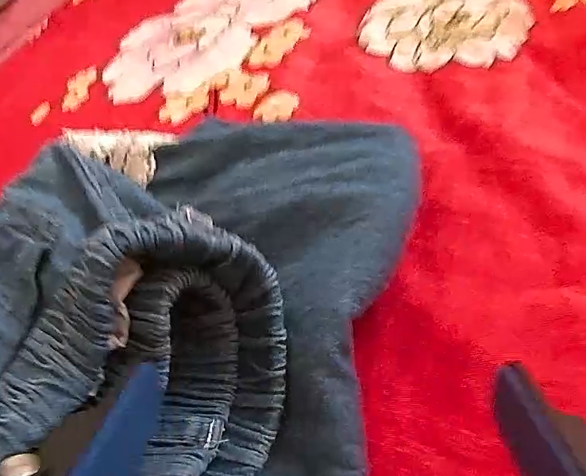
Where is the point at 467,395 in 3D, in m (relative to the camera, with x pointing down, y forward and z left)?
(0.048, 0.136, -0.052)

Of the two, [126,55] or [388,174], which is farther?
[126,55]

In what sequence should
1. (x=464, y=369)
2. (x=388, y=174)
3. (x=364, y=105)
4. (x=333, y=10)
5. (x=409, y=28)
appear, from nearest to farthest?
(x=464, y=369)
(x=388, y=174)
(x=364, y=105)
(x=409, y=28)
(x=333, y=10)

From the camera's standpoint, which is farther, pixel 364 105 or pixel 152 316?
pixel 364 105

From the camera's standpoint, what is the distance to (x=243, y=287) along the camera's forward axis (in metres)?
0.14

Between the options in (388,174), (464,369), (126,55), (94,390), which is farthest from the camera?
(126,55)

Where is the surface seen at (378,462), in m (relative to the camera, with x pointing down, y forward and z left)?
(0.065, 0.129, -0.024)

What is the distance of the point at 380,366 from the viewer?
149mm

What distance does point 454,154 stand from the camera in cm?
19.9

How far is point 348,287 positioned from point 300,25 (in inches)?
8.31

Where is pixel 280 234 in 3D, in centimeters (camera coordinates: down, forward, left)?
(-0.1, 15.6, 0.4)

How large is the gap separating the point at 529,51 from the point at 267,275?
0.20 metres

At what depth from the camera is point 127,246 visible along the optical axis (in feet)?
0.41

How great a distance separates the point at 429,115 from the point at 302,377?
14.3 centimetres

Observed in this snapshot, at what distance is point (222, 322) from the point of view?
0.440 ft

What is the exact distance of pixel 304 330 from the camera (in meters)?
0.13

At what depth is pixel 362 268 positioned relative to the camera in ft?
0.48

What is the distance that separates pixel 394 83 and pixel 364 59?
0.03m

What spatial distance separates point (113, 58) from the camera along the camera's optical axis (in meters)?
0.35

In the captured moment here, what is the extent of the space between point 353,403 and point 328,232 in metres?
0.05

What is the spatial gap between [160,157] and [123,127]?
0.332 feet

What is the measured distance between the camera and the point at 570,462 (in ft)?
0.23
